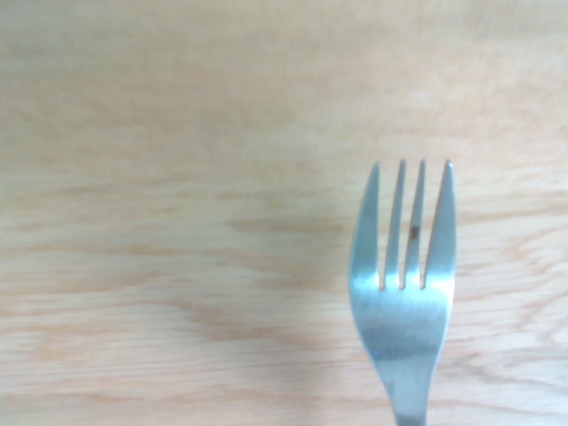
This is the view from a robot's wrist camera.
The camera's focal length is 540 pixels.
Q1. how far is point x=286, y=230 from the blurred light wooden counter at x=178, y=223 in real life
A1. About 35 millimeters

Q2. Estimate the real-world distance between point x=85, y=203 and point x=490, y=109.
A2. About 132 millimeters

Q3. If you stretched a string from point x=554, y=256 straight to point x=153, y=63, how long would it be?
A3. About 142 millimeters

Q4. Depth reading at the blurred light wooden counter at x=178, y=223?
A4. About 172 millimeters

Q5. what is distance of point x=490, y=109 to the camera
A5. About 173 millimeters

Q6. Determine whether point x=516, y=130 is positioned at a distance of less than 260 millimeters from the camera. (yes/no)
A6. Yes

